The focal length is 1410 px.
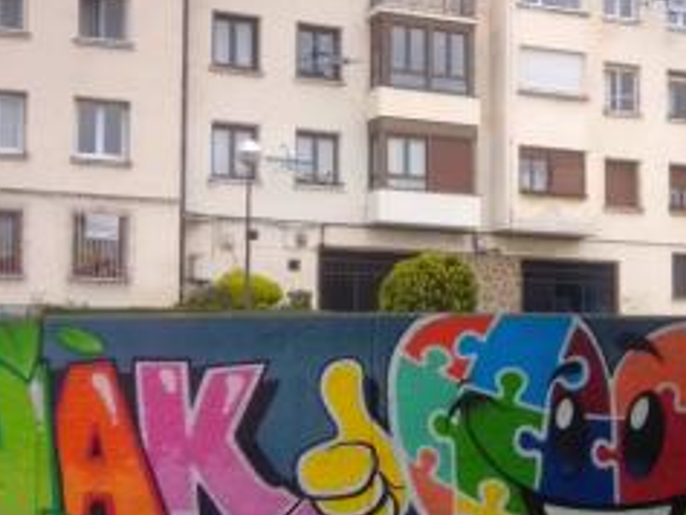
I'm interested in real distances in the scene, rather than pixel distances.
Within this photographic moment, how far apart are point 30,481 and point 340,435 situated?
2.57m

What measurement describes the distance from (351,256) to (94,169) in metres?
6.86

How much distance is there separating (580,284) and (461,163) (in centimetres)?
526

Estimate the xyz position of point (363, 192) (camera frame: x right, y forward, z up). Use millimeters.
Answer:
(564, 37163, 1701)

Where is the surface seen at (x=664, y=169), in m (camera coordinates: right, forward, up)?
(9.59, 41.36, 2.65)

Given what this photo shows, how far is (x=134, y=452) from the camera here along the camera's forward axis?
1155 centimetres

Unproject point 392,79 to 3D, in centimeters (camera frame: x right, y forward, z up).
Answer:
(134, 3752, 471)

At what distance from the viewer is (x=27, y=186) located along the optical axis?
3411cm

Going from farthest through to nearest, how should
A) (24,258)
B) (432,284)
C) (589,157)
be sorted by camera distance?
(589,157), (24,258), (432,284)

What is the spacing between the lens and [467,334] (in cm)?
1143

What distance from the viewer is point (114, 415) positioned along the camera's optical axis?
11665 mm

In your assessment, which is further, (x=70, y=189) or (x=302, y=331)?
(x=70, y=189)

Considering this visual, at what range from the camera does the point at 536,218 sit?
38.7m

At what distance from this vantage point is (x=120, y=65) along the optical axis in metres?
35.2

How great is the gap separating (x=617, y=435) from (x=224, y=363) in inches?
129

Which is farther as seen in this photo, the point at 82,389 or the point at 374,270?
the point at 374,270

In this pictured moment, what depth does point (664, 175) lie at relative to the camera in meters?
41.3

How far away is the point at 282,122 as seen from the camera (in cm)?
3672

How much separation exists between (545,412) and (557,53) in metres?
29.7

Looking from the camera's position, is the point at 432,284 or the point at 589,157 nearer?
the point at 432,284

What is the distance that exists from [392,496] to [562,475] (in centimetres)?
141

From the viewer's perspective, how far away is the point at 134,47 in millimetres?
35283

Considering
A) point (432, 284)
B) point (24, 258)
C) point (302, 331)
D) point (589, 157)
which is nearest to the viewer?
point (302, 331)
